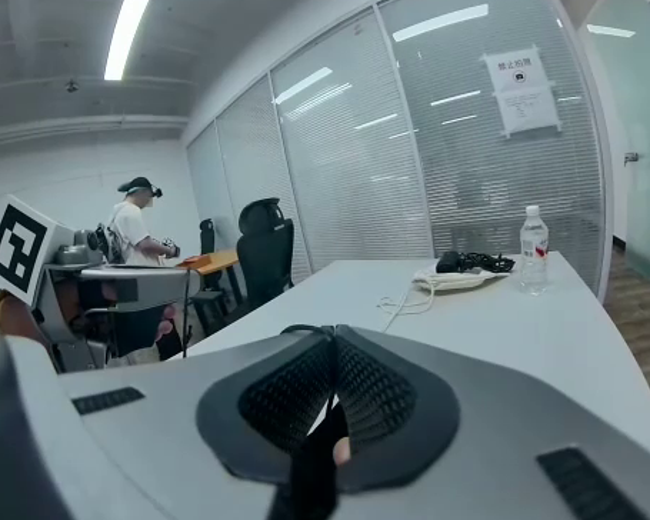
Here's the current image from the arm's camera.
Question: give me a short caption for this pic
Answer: gripper's view of a white office table

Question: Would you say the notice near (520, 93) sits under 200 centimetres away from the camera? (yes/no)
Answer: Yes.

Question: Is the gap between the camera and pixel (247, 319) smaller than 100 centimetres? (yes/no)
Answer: Yes.

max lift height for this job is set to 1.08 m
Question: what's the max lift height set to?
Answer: 1.08 m

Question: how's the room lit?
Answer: by bright overhead strip lights

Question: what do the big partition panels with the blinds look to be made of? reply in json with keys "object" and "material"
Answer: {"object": "partition panels", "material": "glass"}

